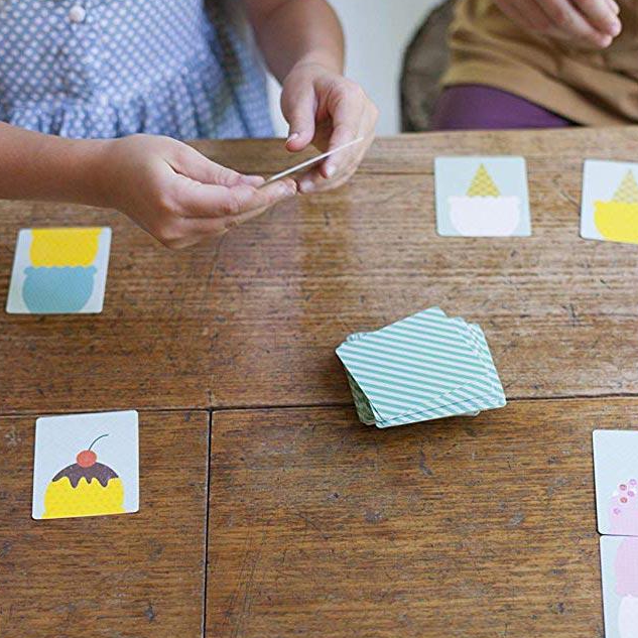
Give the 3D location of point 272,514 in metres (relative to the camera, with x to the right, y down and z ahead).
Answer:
(-0.04, 0.16, 0.85)

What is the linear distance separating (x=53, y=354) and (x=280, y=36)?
1.76 feet

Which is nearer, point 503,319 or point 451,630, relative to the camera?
point 451,630

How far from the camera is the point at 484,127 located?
1361 millimetres

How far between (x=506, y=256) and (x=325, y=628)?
0.41 m

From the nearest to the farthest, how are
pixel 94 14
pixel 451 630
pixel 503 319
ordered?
pixel 451 630 → pixel 503 319 → pixel 94 14

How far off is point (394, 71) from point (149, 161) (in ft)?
5.15

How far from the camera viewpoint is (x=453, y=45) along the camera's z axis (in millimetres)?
1473

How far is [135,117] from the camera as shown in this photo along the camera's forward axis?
1356mm

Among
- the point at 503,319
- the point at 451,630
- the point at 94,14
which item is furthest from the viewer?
the point at 94,14

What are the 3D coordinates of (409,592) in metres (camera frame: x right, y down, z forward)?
(0.07, 0.22, 0.81)

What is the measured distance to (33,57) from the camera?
1.27 m

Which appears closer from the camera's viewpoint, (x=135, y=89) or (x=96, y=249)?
(x=96, y=249)

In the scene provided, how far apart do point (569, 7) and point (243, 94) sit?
1.66ft

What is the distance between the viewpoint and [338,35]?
1273 mm

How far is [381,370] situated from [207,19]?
72cm

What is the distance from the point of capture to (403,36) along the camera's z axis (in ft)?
8.12

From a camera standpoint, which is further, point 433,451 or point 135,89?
point 135,89

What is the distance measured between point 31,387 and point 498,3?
27.3 inches

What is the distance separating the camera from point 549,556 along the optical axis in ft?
2.71

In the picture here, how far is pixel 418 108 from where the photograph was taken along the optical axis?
1602 mm

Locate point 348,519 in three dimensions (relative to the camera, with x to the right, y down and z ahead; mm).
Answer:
(24, 165, 845)

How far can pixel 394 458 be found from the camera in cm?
88
